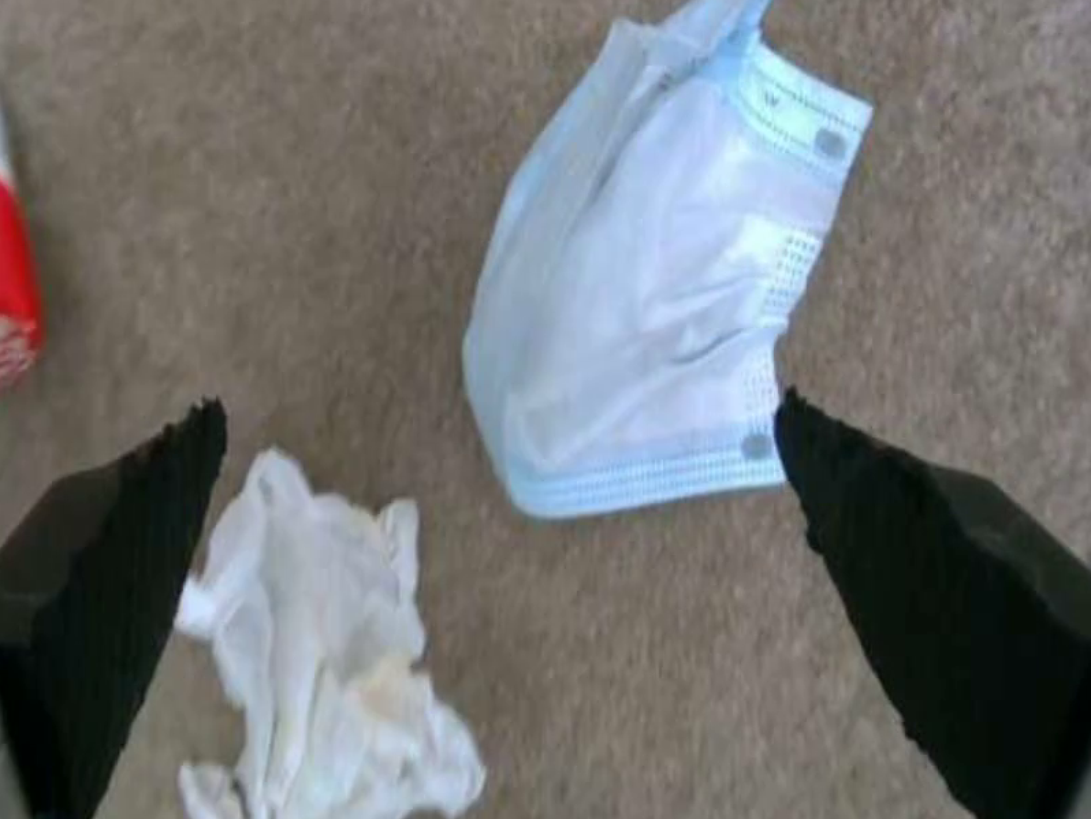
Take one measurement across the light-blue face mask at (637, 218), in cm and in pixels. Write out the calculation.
Physical size: about 7.9 cm
Opposite edges: (508, 187), (816, 261)
Apparent size = sqrt((816 - 508)^2 + (261 - 187)^2) = 317 px
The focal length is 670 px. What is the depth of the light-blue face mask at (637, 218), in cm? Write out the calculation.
Distance from the camera = focal length * physical size / apparent size = 670 * 7.9 / 317 = 16.7 cm
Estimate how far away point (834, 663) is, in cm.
18.7
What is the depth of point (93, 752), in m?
0.079
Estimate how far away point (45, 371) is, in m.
0.201
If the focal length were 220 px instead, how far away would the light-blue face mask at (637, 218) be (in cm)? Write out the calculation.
Distance from the camera = focal length * physical size / apparent size = 220 * 7.9 / 317 = 5.5 cm
